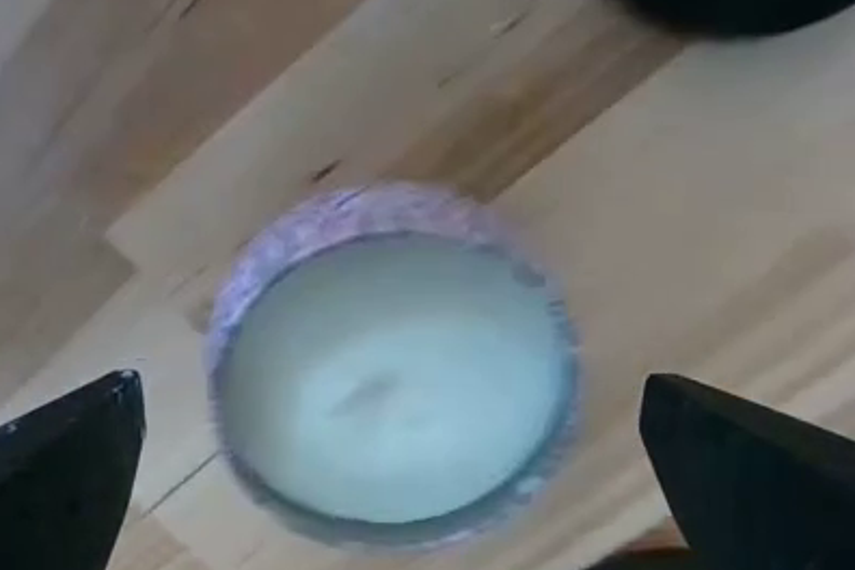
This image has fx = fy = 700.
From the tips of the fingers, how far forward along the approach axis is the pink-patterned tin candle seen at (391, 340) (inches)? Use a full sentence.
Counting only the direction the gripper points, the pink-patterned tin candle seen at (391, 340) is ahead of the jaw tips by 0.3 in.
